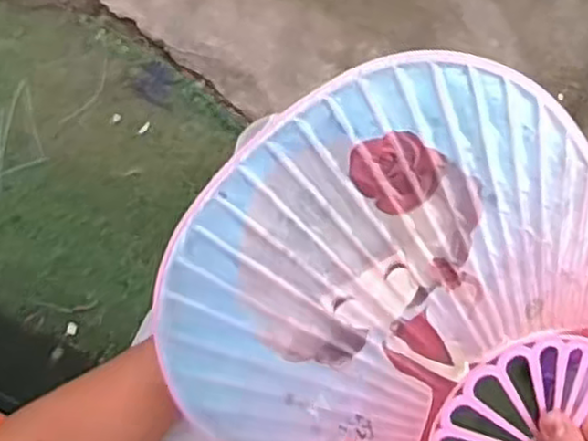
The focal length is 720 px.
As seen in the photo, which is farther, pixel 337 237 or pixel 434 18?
pixel 434 18

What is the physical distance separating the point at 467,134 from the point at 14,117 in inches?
39.44

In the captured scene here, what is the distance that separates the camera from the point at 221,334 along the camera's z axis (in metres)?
0.392

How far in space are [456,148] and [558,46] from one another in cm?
87.6

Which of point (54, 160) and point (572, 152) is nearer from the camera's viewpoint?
point (572, 152)

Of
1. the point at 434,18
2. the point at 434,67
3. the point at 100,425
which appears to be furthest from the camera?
the point at 434,18

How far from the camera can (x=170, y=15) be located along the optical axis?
3.942 feet

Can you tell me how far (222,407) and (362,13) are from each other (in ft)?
3.167

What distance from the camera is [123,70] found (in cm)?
121.7

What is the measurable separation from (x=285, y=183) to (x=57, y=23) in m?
0.979

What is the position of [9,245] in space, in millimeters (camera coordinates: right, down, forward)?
(-448, 38, 1204)

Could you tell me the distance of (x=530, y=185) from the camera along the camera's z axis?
1.238 ft

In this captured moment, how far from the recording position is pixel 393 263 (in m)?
0.386

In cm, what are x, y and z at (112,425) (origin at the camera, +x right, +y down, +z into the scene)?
(-11.6, 13.3, 48.6)

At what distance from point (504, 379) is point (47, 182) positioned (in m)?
0.980

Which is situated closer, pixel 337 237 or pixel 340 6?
pixel 337 237

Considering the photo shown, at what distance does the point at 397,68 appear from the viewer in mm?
372

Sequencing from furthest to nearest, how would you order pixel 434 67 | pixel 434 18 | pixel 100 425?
1. pixel 434 18
2. pixel 100 425
3. pixel 434 67

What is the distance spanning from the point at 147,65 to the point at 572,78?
69.6 cm

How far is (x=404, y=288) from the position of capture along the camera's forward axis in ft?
1.273

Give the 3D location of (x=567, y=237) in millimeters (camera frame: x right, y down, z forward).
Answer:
(151, 10, 386)

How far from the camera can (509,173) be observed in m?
0.377

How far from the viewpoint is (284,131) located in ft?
1.252
